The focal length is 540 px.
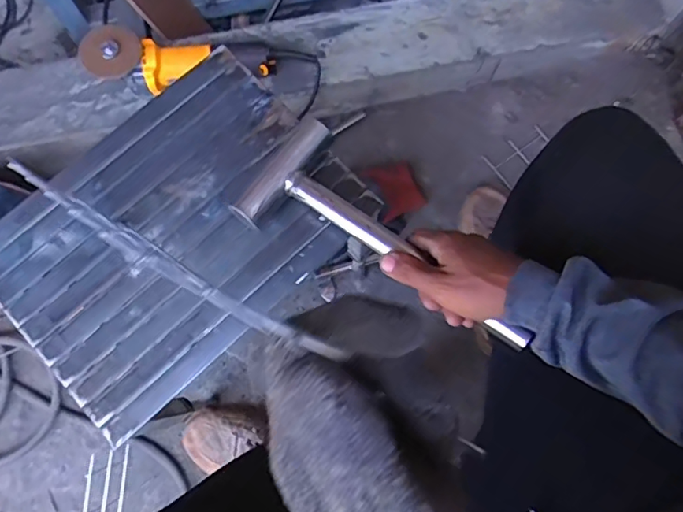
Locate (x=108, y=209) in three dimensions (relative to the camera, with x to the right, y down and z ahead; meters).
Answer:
(-0.236, -0.046, 0.546)

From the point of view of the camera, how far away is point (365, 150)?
1016 mm

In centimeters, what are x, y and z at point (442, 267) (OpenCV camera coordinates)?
(8.3, 1.0, 44.7)

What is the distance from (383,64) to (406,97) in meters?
0.081

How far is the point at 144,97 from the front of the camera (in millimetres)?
902

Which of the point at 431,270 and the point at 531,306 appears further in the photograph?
the point at 431,270

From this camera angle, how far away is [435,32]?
94.1 centimetres

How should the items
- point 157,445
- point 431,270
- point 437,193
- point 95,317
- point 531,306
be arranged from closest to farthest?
point 531,306 < point 431,270 < point 95,317 < point 157,445 < point 437,193

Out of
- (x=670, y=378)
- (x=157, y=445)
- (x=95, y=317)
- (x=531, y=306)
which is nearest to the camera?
(x=670, y=378)

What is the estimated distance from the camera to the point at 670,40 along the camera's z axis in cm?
97.4

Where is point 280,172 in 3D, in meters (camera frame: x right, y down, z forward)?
(-0.060, -0.080, 0.523)

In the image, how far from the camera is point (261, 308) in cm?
53.6

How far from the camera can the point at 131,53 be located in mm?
831

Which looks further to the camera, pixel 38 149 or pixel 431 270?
pixel 38 149

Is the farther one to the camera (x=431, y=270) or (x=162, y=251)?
(x=162, y=251)

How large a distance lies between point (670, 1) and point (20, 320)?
1.066 metres

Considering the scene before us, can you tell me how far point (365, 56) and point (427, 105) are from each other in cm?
14.1

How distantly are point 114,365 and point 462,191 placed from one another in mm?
656

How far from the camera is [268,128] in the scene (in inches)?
22.66

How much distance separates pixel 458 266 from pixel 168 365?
11.62 inches

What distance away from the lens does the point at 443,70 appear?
93.4cm

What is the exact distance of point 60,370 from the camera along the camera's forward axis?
51.6 centimetres

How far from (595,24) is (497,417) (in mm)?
803
